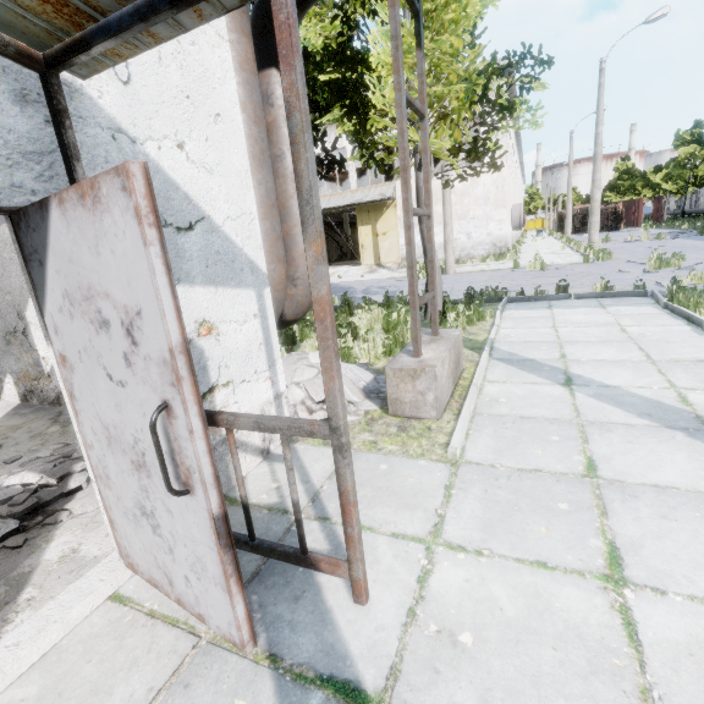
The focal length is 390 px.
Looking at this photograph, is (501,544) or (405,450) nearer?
(501,544)

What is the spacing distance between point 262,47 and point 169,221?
3.52m

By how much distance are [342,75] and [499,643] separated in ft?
29.7

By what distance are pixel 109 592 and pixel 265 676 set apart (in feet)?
4.05

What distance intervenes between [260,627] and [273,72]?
5770 mm

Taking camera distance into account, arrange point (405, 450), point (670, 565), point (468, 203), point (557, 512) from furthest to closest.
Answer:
point (468, 203)
point (405, 450)
point (557, 512)
point (670, 565)

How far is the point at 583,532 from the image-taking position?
2514 millimetres

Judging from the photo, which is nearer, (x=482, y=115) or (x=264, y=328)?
(x=264, y=328)

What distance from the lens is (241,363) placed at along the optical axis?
3522mm

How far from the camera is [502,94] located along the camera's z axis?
8.31 meters

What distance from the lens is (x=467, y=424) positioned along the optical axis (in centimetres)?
397

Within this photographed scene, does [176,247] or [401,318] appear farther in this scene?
[401,318]

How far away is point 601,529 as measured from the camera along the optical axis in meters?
2.52

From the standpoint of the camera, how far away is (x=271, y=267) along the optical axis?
473cm

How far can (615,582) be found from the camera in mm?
2149

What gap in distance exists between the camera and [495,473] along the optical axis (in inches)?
126

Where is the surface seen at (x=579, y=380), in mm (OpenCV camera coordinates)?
(2786, 351, 4857)

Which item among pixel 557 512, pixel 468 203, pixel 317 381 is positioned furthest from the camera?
pixel 468 203

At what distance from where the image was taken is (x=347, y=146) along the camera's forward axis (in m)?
25.3

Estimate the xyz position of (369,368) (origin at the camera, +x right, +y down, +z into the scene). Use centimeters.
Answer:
(27, 26, 623)

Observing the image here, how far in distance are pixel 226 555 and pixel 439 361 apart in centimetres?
307

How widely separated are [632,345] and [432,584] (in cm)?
542

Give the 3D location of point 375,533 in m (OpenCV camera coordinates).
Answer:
(0.16, 1.25, 2.69)
